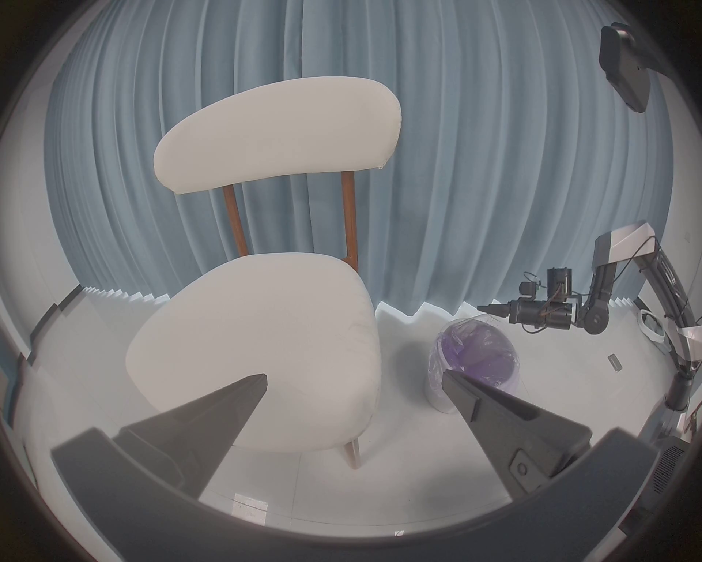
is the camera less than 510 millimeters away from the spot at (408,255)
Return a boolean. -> false
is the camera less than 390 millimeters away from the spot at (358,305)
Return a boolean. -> true
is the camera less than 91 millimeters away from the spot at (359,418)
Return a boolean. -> false
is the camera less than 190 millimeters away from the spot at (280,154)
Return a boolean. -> false
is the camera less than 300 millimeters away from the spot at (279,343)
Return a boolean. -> true
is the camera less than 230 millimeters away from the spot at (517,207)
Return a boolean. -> false
